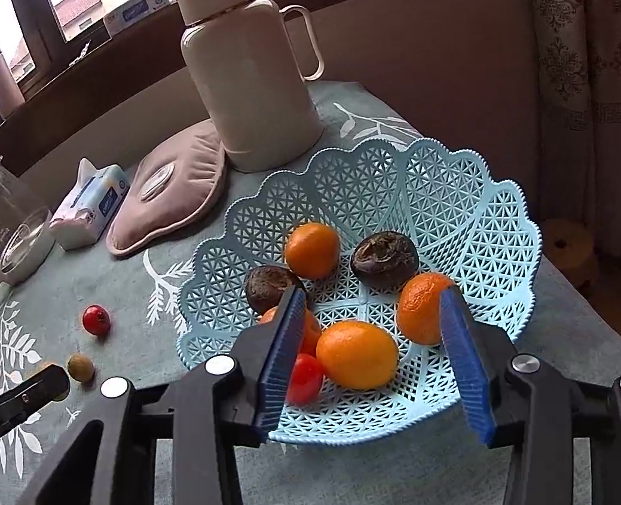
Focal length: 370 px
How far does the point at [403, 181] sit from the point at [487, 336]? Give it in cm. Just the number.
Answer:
19.2
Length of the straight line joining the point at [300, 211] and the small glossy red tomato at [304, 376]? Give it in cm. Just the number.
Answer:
14.3
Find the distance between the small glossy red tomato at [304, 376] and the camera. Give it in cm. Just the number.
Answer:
18.0
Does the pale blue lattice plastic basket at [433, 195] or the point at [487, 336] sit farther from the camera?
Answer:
pale blue lattice plastic basket at [433, 195]
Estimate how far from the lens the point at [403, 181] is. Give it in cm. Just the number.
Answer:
26.1
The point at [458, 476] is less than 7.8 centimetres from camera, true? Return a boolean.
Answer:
false
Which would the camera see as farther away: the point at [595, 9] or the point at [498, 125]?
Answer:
point at [498, 125]
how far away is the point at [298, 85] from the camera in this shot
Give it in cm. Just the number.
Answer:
38.2
